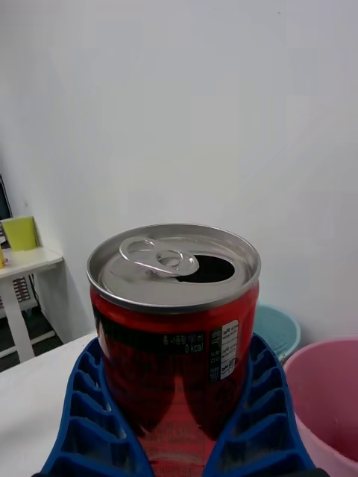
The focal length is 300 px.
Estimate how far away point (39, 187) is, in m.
1.42
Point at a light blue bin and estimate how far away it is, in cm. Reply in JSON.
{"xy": [283, 333], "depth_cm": 39.7}
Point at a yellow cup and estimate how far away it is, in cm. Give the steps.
Position in the image: (20, 234)
Endpoints: (17, 218), (21, 251)
Size in the image = sqrt((21 - 17)^2 + (251 - 218)^2) = 33 px
Real size: about 21.2 cm
Depth = focal length * real size / size in the image = 300 * 21.2 / 33 = 192.7 cm
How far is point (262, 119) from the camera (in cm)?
37.4
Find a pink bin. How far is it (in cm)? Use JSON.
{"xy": [324, 388], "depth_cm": 32.0}
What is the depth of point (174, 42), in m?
0.47
